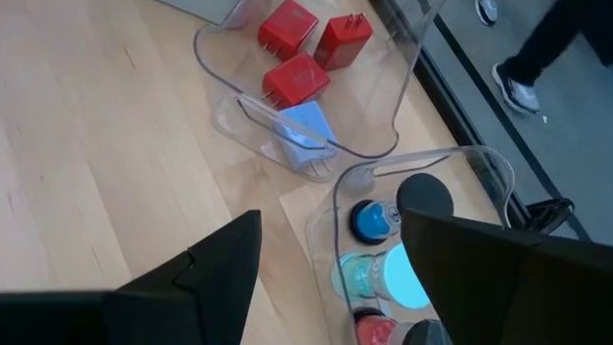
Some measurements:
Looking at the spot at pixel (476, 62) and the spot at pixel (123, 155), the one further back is the spot at pixel (476, 62).
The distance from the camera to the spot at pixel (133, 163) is 28.9 centimetres.
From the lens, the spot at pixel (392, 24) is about 42.9 centimetres away.
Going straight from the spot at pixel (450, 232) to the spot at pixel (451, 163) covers 34.0 centimetres.
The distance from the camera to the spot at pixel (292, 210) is 31.7 centimetres.
